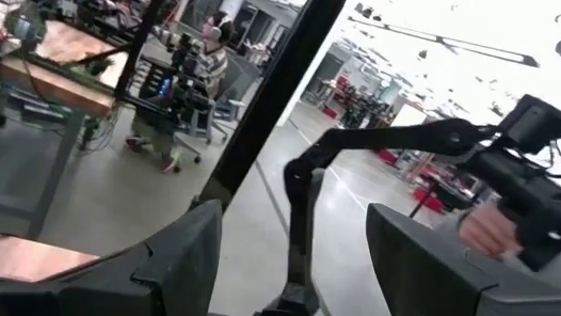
Relative to the camera, the point at 73,265 sits at a depth of 0.62 metres.
For the point at 341,287 versus the point at 452,99, the deeper object is the point at 452,99.
Relative to the camera, the point at 464,27 sits at a depth of 4.47 metres.
The point at 478,81 sits 4.54 metres from the camera.
The estimated depth of the point at 274,34 from the camera is 4.66 metres.
The distance of the point at 464,27 from the point at 478,81 is about 0.72 metres.
By my estimate, the point at 262,168 is 4.34 metres from the camera.
